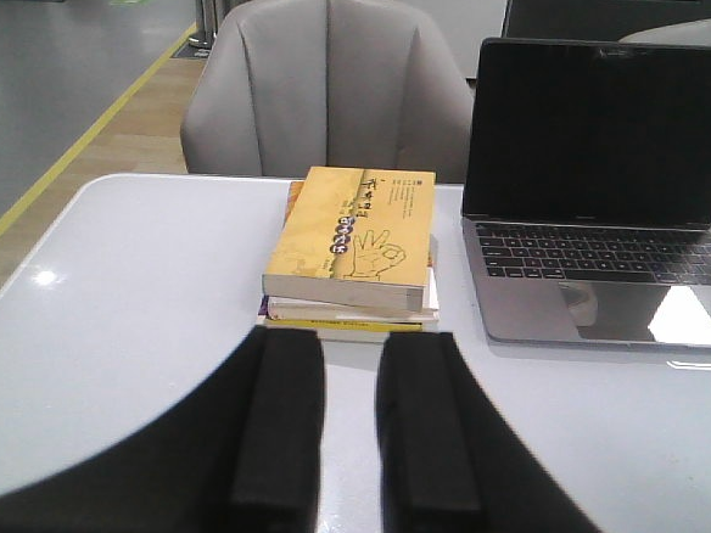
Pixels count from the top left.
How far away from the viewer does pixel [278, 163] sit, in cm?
About 104.0 centimeters.
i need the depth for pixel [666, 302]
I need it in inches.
Maybe 23.7 inches.
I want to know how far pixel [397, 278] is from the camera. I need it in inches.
20.6 inches, roughly.
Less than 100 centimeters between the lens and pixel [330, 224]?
yes
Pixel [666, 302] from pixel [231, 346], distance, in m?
Looks like 0.426 meters.
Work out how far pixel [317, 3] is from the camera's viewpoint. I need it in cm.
98.4 centimeters or so.
